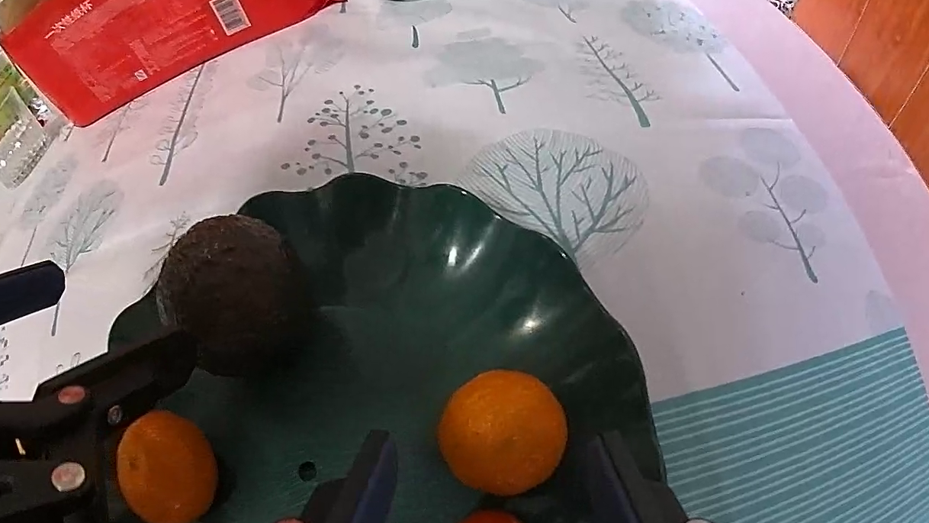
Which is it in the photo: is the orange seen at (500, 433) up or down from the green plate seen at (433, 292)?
down

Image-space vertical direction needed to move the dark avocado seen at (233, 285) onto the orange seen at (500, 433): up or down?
down

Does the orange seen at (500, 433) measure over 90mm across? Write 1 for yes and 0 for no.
0

